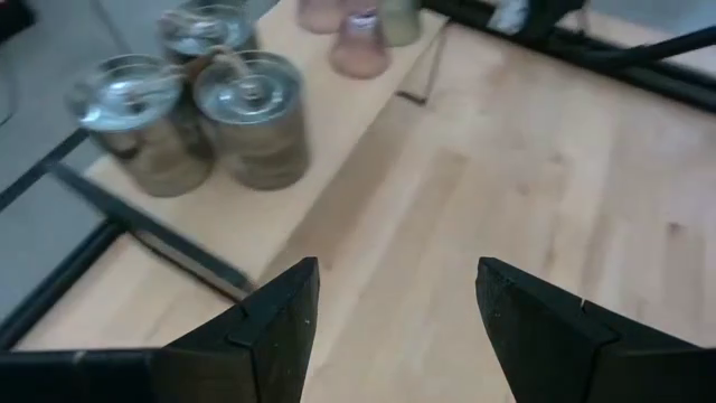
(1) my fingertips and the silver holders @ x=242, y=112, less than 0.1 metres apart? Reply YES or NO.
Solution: NO
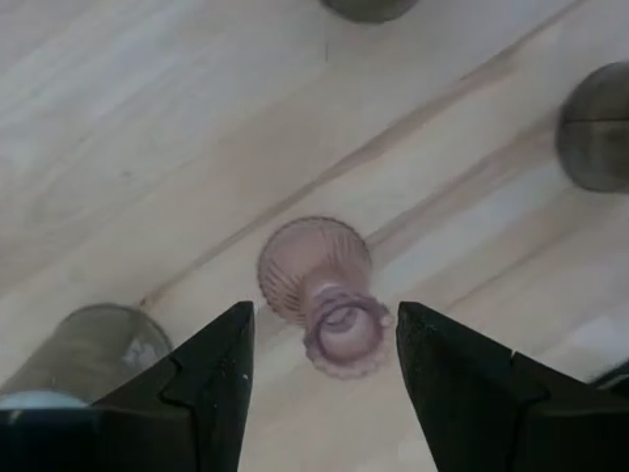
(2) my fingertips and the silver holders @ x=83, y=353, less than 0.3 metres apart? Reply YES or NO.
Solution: YES
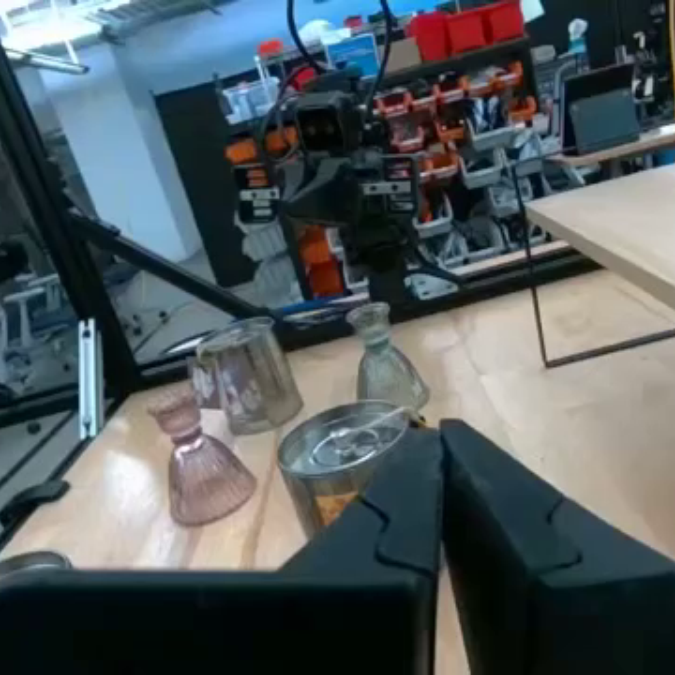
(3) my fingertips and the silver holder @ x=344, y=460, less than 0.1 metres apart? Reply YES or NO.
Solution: NO
